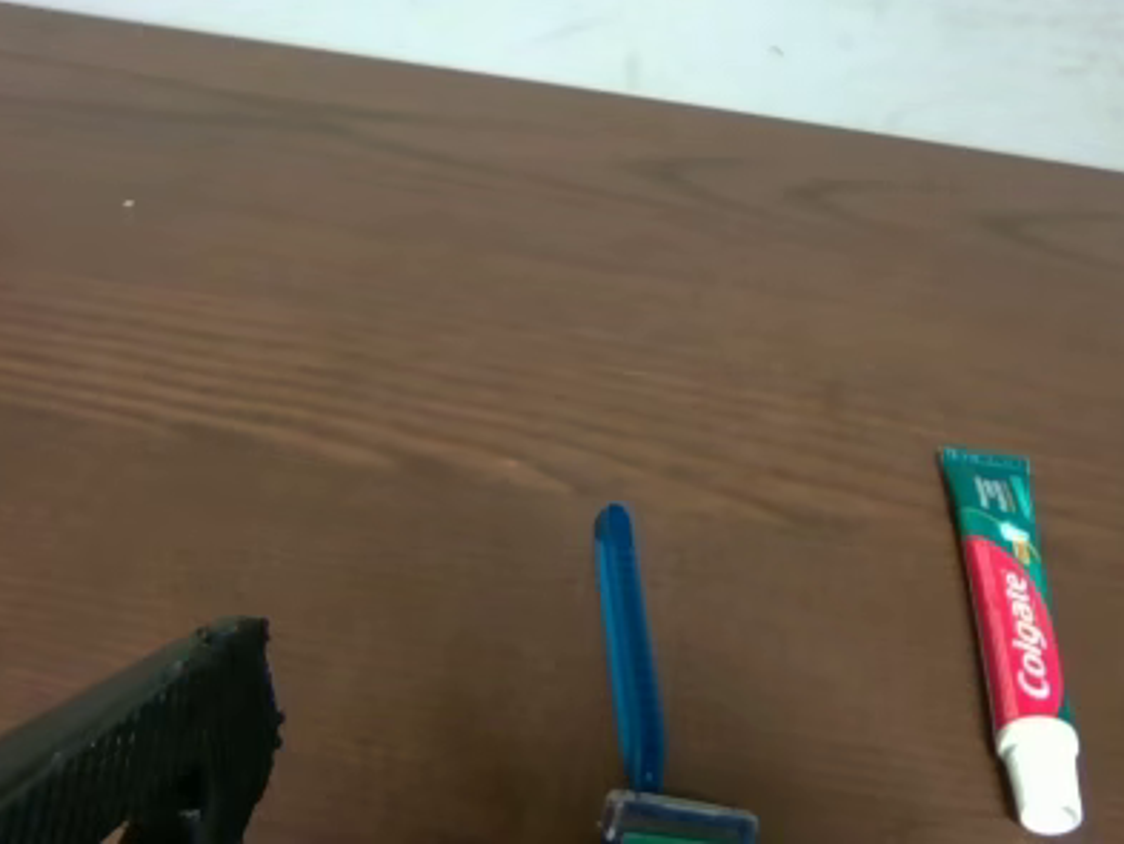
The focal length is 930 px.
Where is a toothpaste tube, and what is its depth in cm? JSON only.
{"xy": [988, 476], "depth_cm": 34.0}
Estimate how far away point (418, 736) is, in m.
0.245
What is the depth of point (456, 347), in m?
0.376
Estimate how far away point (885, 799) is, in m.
0.249
